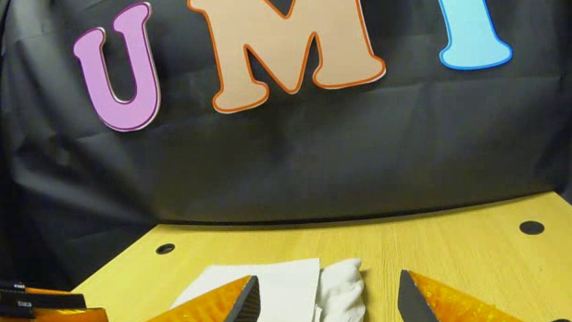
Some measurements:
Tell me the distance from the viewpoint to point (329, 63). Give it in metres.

approximately 0.571 metres

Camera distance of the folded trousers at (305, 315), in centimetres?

approximately 37.3 centimetres

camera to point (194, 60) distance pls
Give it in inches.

approximately 24.2 inches

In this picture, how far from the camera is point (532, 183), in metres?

approximately 0.536 metres

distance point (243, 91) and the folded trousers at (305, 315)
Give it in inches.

approximately 19.7 inches

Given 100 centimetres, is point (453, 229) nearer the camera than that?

yes

